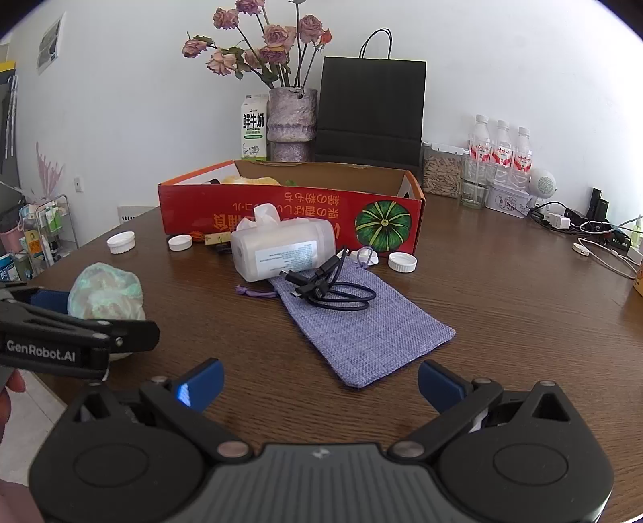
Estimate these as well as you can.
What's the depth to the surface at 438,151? ~60.1 cm
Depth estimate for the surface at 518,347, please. ~20.3 cm
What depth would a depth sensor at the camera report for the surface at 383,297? ~25.1 cm
